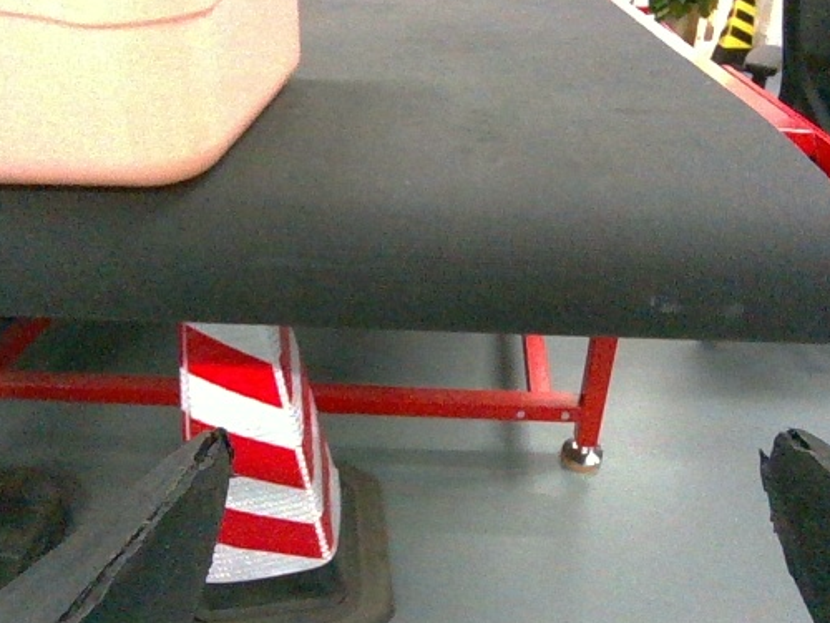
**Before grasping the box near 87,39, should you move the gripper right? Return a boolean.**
False

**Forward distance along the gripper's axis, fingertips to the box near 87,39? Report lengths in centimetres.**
27.4 centimetres.

